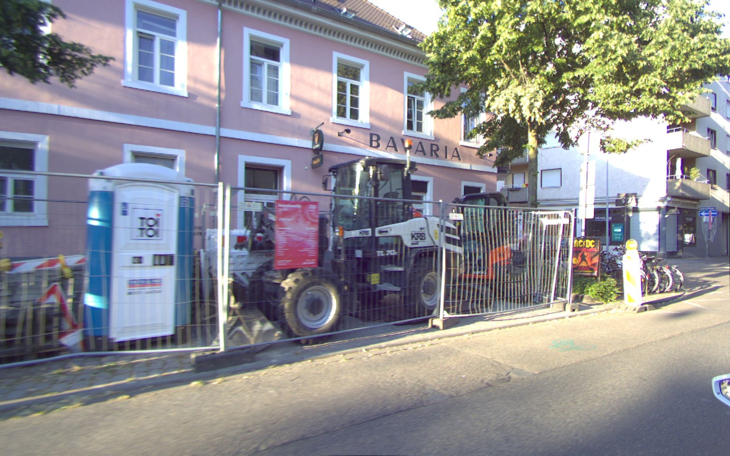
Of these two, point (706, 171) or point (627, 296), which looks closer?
point (627, 296)

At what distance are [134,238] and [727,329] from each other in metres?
9.05

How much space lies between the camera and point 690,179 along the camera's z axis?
2547 cm

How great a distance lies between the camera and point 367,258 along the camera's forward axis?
6.15 m

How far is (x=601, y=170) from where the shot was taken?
89.3 feet

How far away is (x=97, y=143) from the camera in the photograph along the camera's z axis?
952cm

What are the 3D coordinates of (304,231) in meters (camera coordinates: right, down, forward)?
(-0.82, 0.01, 4.85)

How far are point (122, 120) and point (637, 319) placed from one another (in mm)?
13058

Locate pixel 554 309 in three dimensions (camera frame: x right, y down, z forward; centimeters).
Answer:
(375, 153, 754)

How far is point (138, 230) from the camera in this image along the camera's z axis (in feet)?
15.4

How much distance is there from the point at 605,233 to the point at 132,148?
95.3 feet

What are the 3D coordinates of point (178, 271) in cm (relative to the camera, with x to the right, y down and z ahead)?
(-257, 53, 509)

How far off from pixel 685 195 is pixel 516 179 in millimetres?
11401

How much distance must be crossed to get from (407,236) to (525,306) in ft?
10.6

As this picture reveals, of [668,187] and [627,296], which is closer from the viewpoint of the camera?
[627,296]

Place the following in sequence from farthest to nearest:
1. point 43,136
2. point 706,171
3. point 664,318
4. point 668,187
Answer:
point 706,171
point 668,187
point 43,136
point 664,318

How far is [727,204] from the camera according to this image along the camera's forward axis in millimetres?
30980

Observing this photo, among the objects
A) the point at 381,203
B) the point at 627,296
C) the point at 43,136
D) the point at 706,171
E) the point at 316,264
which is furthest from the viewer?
the point at 706,171

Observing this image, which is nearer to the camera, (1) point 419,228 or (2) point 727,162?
(1) point 419,228

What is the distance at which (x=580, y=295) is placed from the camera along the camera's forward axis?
8.79m

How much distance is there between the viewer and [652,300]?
29.6ft

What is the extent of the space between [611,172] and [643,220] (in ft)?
12.7

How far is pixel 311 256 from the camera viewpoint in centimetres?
491
